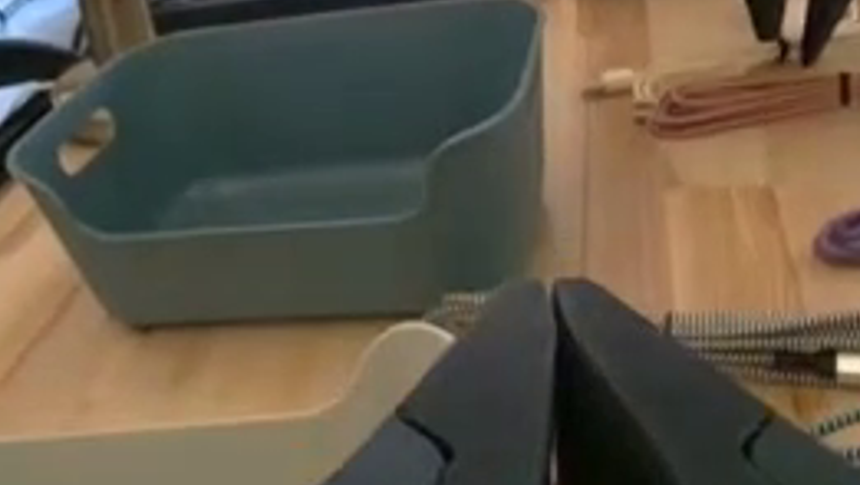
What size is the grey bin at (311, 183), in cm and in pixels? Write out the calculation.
Actual size ~ 18.9 cm
Edges: (37, 199), (542, 145)
Apparent size = sqrt((542 - 37)**2 + (199 - 145)**2) = 508 px
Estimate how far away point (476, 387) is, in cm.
7.9
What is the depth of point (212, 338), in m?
0.423
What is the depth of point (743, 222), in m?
0.427
